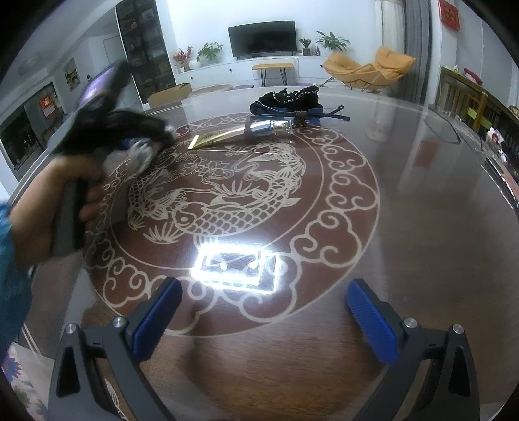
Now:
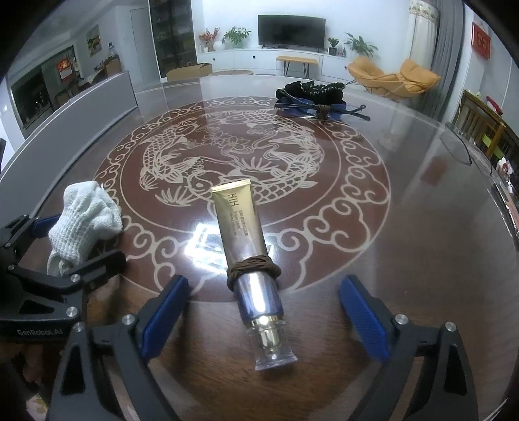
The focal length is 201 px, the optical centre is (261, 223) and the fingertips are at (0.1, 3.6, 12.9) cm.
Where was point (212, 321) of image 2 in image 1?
[212, 354]
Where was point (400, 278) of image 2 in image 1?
[398, 285]
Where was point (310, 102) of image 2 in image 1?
[286, 110]
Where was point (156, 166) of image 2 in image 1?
[142, 204]
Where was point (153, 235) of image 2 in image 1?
[146, 275]
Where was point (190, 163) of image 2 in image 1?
[173, 196]
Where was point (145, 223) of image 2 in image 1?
[137, 264]
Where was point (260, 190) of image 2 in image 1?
[244, 216]
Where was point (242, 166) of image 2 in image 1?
[223, 193]
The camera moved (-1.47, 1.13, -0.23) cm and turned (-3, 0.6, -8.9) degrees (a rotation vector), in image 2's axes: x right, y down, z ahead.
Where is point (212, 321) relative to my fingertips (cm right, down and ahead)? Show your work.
In image 1: (212, 354)
Lens distortion: too large to triangulate
Depth by eye ~ 11.4 cm
Right of the camera ~ -3.2 cm
Down from the camera ~ 6.3 cm
Offset = (right, down, depth) - fingertips = (-3.2, 6.3, 11.4) - (0.1, 3.6, 12.9) = (-3.3, 2.7, -1.5) cm
Between the fingers? no
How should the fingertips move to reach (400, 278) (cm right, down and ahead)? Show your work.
In image 1: (398, 285)
Lens distortion: too large to triangulate
Depth by eye ~ 11.9 cm
Right of the camera ~ 10.4 cm
Down from the camera ~ 4.2 cm
Offset = (right, down, depth) - fingertips = (10.4, 4.2, 11.9) - (0.1, 3.6, 12.9) = (10.3, 0.6, -1.0) cm
Between the fingers? no
